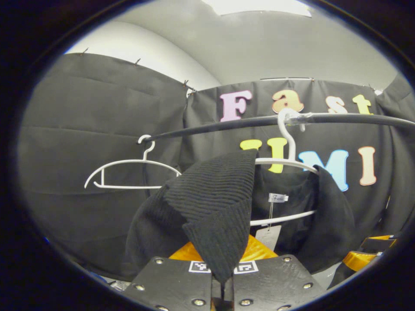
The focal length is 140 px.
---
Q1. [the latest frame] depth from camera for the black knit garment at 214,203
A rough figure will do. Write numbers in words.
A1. Three inches.

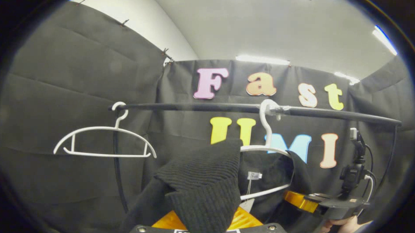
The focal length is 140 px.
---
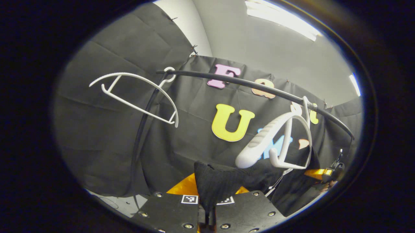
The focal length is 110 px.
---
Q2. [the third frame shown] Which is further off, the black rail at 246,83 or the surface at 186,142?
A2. The surface at 186,142.

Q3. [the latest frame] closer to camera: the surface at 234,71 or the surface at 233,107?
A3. The surface at 233,107.

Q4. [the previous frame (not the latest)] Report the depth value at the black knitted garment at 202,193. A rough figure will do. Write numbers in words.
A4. Three inches.

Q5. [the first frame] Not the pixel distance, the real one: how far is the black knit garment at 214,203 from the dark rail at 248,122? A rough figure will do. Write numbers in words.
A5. Eight inches.

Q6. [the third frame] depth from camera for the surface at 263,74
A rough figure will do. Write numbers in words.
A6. Thirty-seven inches.

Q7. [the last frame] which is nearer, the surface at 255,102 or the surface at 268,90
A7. The surface at 268,90.

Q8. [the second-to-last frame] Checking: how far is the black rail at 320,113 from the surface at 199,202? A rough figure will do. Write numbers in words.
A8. Eleven inches.

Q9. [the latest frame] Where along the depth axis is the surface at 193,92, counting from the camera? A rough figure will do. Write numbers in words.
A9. Thirty-seven inches.

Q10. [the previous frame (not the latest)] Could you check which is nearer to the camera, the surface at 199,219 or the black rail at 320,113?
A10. The surface at 199,219.

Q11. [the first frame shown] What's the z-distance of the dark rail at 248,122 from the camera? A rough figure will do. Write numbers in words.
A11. Ten inches.

